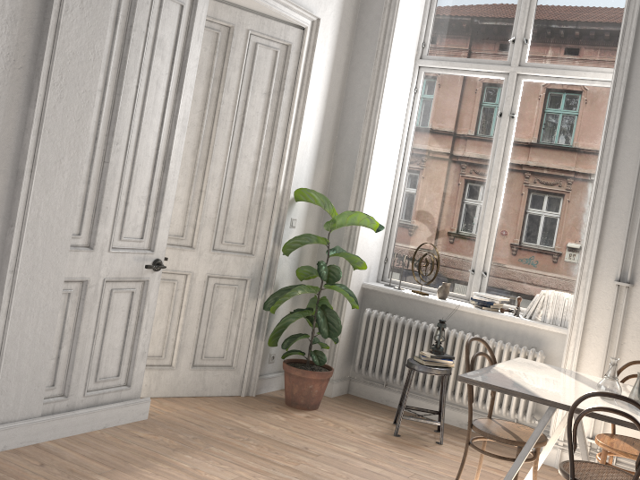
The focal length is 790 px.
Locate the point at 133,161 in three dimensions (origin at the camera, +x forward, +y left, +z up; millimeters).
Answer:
(4759, 1099, 465)

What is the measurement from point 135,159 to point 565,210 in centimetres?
329

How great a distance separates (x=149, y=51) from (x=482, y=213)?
302cm

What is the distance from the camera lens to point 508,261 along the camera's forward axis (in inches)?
248

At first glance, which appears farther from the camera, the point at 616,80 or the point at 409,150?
the point at 409,150

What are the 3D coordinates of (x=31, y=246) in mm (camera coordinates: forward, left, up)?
(4218, 1490, -32)

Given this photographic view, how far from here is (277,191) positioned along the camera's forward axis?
19.7 feet

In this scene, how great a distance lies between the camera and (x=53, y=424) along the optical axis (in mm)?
4527

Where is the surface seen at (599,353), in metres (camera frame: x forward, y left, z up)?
(5.42, -1.93, -0.79)

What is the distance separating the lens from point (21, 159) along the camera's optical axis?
159 inches

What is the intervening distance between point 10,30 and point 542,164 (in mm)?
4012

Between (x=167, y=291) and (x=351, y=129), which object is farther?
(x=351, y=129)

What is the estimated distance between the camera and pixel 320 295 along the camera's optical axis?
660cm

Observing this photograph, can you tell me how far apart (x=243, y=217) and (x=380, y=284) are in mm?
1482

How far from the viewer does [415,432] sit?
5845mm

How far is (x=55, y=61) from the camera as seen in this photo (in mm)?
4122

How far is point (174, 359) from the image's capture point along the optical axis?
5.73 meters

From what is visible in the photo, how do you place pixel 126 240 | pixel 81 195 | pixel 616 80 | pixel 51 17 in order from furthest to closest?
pixel 616 80
pixel 126 240
pixel 81 195
pixel 51 17

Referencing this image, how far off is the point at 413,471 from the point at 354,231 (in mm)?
2134

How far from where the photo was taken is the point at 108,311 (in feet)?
15.8

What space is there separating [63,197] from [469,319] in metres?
3.28

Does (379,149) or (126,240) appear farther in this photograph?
(379,149)

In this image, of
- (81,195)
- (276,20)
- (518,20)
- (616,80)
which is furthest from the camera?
(518,20)
